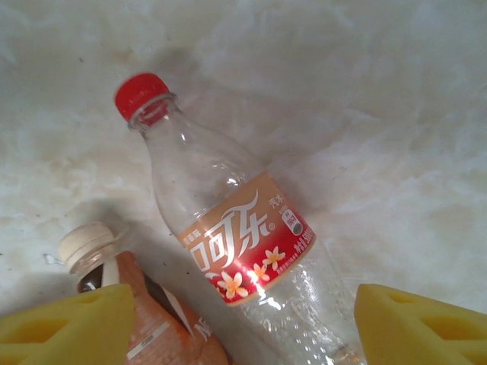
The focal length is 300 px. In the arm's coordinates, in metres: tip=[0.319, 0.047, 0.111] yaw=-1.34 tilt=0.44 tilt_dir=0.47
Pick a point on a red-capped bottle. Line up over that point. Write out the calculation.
Red-capped bottle: at (236, 229)
Where the gripper would land: (255, 260)
Offset right in the picture ≈ -0.009 m
Offset up in the picture ≈ 0.014 m
Picture right, in the arm's axes = (cos(yaw), sin(yaw)) = (cos(-1.34), sin(-1.34)) = (0.229, -0.973)
Picture up, in the arm's axes = (-sin(yaw), cos(yaw)) = (0.973, 0.229)
Move = offset right × picture right + offset up × picture up = -0.009 × (0.229, -0.973) + 0.014 × (0.973, 0.229) = (0.012, 0.012) m
Goal = tip + move = (0.319, 0.047) + (0.012, 0.012) = (0.331, 0.059) m
Length of the move = √(0.012² + 0.012²) = 0.017 m
Lined up before the move (within 0.02 m)? 0.017 < 0.02, so yes
